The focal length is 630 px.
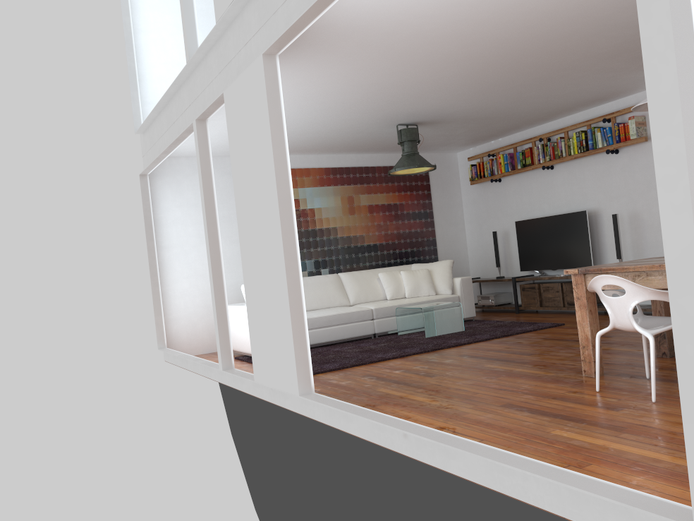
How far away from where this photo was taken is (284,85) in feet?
17.5

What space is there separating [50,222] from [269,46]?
583 centimetres

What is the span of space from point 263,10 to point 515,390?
9.58 ft

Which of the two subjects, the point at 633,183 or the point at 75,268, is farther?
the point at 75,268

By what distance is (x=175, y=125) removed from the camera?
613cm

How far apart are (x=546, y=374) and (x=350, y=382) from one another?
1.48m

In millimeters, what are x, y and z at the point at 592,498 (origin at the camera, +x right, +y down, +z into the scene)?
(788, 761, 2007)

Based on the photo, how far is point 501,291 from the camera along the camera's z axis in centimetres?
940

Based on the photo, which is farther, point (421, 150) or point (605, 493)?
point (421, 150)

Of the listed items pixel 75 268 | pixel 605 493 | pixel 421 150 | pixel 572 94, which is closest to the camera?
pixel 605 493

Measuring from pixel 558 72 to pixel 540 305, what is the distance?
135 inches

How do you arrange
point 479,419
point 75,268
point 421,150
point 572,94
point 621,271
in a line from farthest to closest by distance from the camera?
point 421,150 → point 75,268 → point 572,94 → point 621,271 → point 479,419

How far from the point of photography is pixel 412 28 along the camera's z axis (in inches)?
171

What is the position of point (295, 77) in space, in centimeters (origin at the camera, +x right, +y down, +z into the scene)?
(-43, -151, 515)

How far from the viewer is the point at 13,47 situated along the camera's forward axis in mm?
7699

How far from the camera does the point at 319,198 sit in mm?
8776

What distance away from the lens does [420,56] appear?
498cm

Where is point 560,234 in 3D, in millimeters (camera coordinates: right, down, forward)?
(2742, -331, 8056)

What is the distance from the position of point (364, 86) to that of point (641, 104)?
2.44 metres

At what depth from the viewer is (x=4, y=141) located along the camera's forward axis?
7.84 metres

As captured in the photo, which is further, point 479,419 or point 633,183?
point 633,183

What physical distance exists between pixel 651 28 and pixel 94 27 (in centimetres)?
827

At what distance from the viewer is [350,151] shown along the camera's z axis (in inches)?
347
